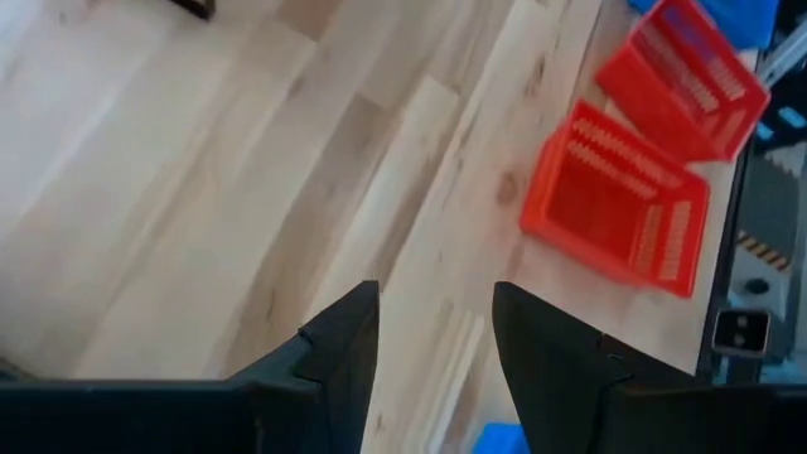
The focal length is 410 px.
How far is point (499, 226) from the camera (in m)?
0.353
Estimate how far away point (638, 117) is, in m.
0.411
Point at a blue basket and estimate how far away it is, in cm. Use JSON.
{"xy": [744, 27], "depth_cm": 41.7}
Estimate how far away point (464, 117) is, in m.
0.359
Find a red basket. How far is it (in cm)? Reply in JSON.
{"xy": [676, 80], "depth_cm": 44.6}
